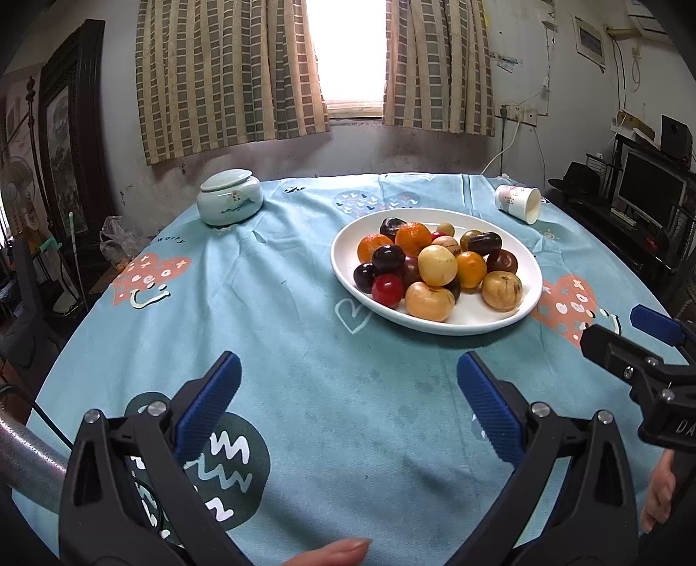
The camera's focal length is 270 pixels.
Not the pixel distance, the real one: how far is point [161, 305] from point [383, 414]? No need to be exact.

About 29 centimetres.

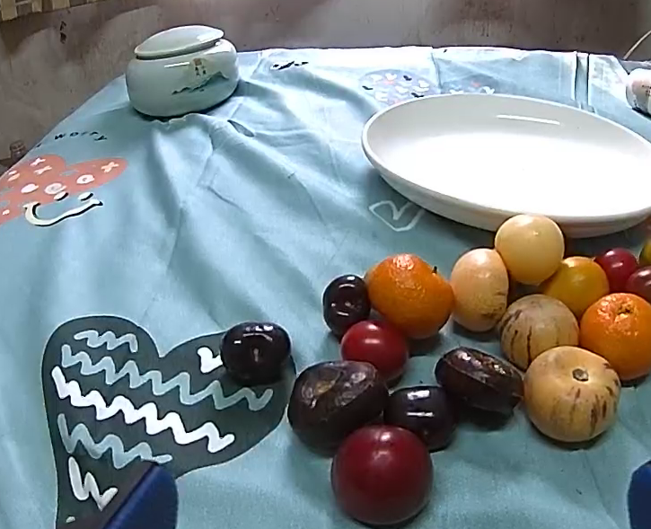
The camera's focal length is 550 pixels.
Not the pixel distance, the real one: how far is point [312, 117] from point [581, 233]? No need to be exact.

About 32 centimetres.

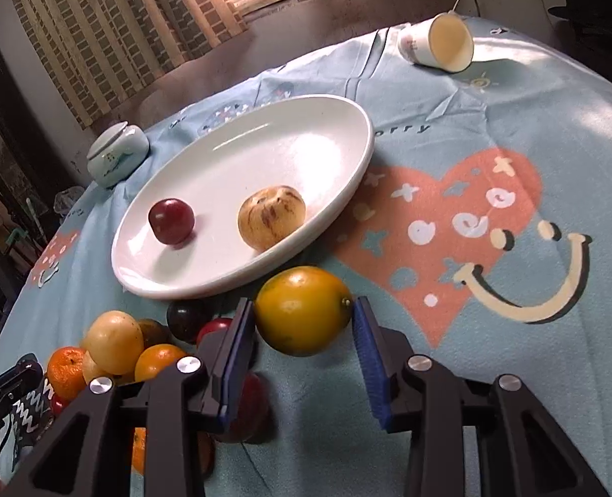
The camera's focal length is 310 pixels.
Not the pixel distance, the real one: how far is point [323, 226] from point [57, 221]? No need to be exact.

About 173 centimetres.

